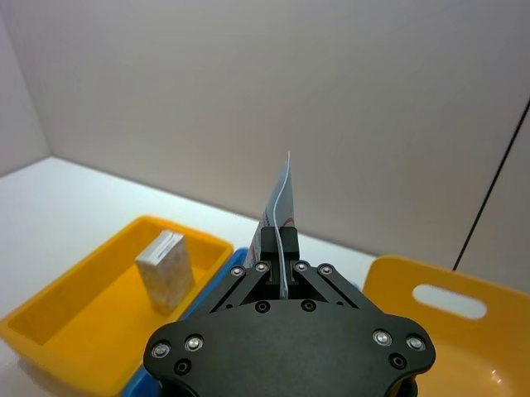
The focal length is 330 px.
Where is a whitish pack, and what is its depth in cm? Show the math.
Position in the image: (168, 265)
Opposite edges: (143, 281), (190, 263)
Span in the image = sqrt((190 - 143)**2 + (281 - 263)**2) = 50 px
Actual span ~ 6.5 cm
Depth = focal length * actual span / span in the image = 330 * 6.5 / 50 = 42.9 cm
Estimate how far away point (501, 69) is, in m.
0.35
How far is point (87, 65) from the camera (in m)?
0.59
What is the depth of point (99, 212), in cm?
62.9
